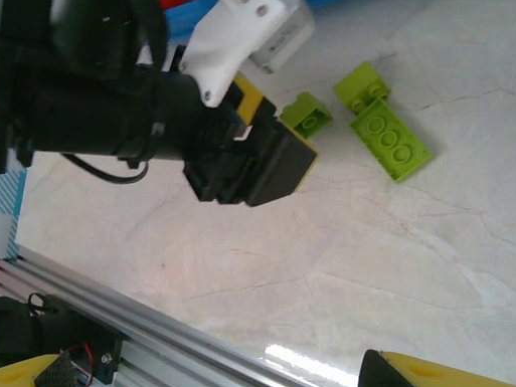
Operator: Taking the gripper as zero, is the lime green lego seen at (307,115)'s sideways error toward the camera's left or right?
Robot: right
Operator: Which half of the picture (left or right) would you mask so that the lime green brick seen at (362,86) stays visible?
Robot: left
